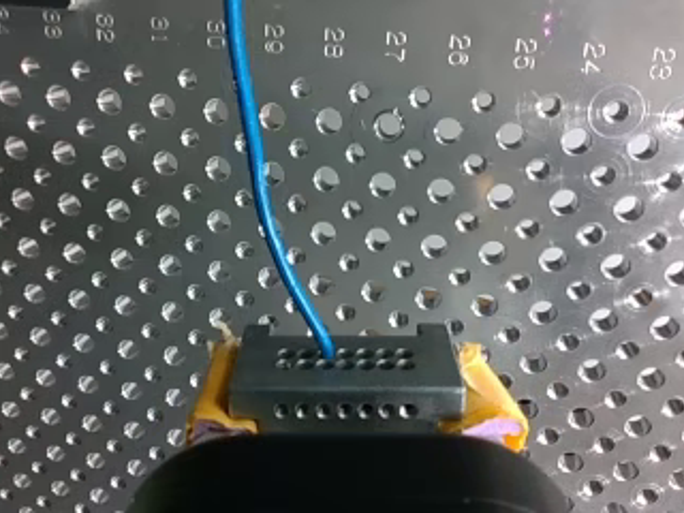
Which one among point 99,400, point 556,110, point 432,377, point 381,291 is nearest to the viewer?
point 432,377

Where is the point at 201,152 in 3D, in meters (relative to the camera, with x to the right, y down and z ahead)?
(-0.050, -0.037, 0.230)

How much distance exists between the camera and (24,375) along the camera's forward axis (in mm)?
280

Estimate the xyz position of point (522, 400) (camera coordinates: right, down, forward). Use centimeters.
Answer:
(6.9, 5.5, 24.5)

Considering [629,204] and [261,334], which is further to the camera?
[629,204]

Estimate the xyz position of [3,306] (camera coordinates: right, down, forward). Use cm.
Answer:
(-14.2, 2.1, 26.9)

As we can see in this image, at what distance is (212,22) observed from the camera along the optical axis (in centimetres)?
21.5

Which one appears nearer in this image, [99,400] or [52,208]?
[52,208]

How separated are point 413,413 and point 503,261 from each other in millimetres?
125

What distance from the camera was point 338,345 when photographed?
0.119 meters

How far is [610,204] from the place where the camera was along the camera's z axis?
8.32 inches

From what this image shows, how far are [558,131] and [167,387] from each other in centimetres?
18.1

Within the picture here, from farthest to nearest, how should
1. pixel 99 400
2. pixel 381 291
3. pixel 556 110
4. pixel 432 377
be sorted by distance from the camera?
pixel 99 400, pixel 381 291, pixel 556 110, pixel 432 377

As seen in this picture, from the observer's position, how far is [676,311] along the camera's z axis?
0.219 meters

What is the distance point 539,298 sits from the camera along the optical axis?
0.742 ft

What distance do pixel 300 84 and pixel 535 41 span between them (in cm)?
7.6

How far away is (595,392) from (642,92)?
0.345 feet

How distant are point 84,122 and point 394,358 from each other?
0.172 meters

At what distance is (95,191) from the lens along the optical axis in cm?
24.3

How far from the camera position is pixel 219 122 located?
22.6 centimetres

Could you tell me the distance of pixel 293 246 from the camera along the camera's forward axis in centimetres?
23.6

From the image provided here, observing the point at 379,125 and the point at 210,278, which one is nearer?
the point at 379,125

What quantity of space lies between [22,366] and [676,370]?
0.261m
